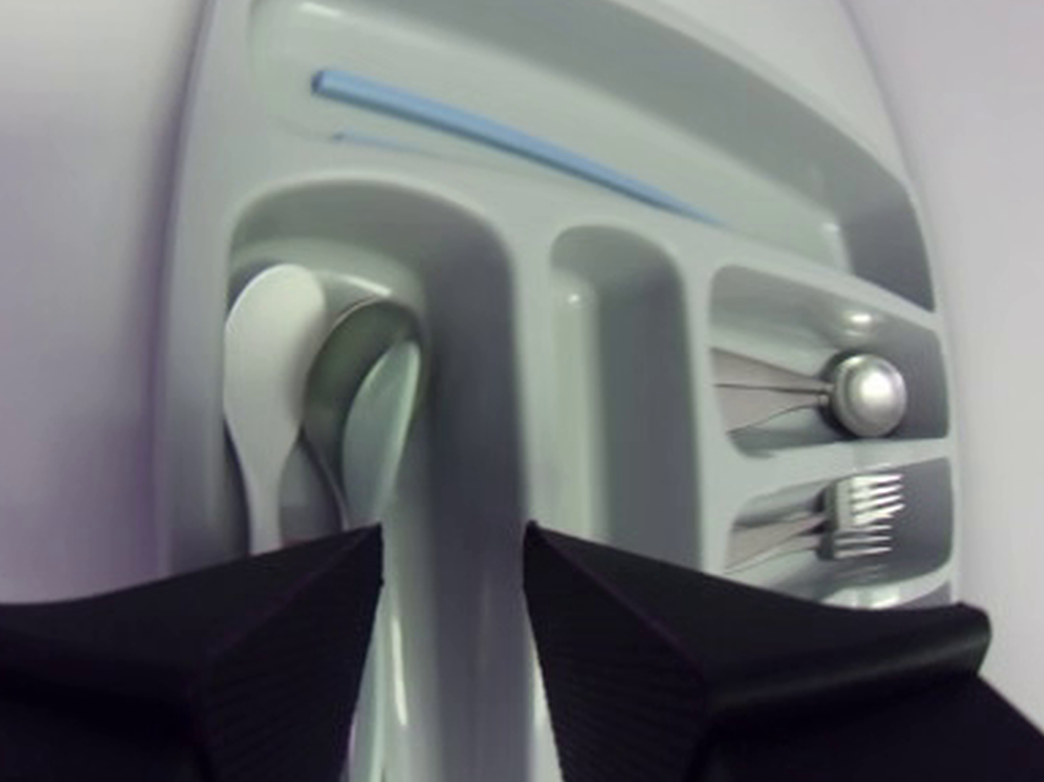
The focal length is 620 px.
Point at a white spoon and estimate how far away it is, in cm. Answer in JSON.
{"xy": [276, 325], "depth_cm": 12.8}
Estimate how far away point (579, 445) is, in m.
0.164
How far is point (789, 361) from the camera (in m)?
0.254
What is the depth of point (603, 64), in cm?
18.9
